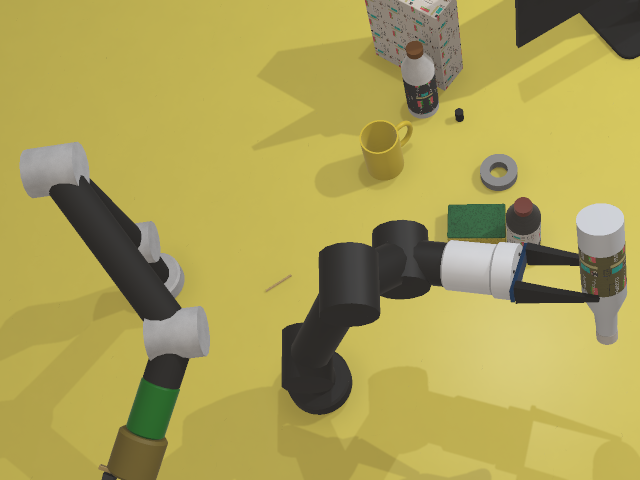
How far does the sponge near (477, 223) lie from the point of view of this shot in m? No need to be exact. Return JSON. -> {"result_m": 1.9}
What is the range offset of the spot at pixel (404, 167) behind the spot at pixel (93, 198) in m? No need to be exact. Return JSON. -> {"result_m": 0.5}
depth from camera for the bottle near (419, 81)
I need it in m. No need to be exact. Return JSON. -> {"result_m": 1.9}
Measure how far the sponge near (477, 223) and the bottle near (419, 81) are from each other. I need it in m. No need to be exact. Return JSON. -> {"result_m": 0.3}
